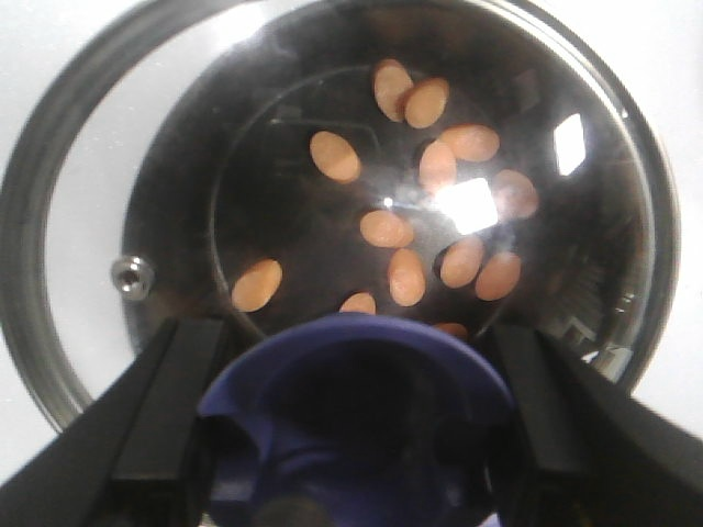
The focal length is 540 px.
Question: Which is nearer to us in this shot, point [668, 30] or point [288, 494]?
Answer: Point [288, 494] is closer to the camera.

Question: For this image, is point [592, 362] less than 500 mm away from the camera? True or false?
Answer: True.

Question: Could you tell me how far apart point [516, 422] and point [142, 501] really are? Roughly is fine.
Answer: Around 58 mm, point to point.

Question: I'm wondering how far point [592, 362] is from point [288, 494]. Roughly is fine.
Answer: Roughly 164 mm.

